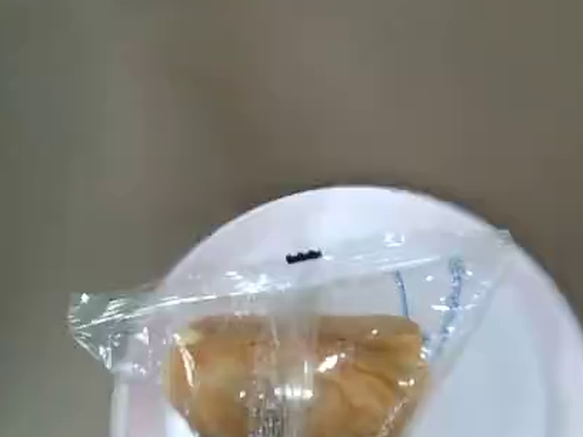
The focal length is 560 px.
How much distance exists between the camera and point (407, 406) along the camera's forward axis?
0.387 ft

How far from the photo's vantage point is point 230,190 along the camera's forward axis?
250mm

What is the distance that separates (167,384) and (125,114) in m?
0.170

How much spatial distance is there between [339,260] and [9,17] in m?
0.207

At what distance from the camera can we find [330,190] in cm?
22.7

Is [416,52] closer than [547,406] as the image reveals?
No

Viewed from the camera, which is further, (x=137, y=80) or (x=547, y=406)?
(x=137, y=80)

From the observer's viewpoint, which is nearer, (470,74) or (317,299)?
(317,299)

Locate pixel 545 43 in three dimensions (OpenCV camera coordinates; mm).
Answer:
(111, -77, 239)

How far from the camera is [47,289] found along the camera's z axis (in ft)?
0.837

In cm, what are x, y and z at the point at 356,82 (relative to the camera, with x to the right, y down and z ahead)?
(3.0, -6.1, 25.0)

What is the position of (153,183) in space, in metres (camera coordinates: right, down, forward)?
(-0.062, -0.016, 0.257)

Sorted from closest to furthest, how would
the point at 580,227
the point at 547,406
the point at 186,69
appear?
the point at 547,406
the point at 580,227
the point at 186,69

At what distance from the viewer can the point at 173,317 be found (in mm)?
226

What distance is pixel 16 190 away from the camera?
0.878ft

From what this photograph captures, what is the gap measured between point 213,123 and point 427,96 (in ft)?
0.318

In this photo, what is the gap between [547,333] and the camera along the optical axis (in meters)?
0.200

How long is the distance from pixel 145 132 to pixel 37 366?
0.379ft

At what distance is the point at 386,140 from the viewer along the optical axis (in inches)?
9.54

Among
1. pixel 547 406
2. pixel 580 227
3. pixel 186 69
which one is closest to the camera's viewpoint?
pixel 547 406

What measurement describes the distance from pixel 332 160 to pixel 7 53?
170 mm

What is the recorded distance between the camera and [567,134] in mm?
229

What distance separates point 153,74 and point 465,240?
0.162m
